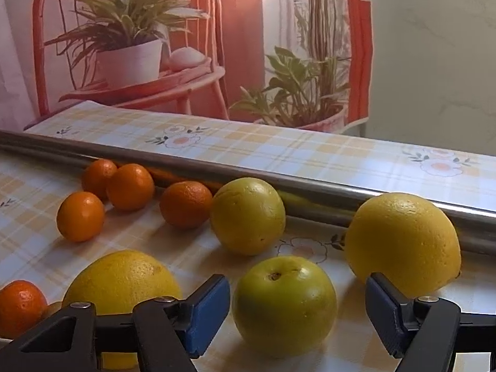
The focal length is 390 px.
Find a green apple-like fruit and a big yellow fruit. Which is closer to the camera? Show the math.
Green apple-like fruit: pixel (284, 304), depth ≈ 15.6 cm
Big yellow fruit: pixel (399, 236), depth ≈ 17.9 cm
Compare the depths: 15.6 < 17.9
Answer: green apple-like fruit
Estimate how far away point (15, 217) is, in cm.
28.6
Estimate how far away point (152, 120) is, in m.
0.47
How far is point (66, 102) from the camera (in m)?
0.66
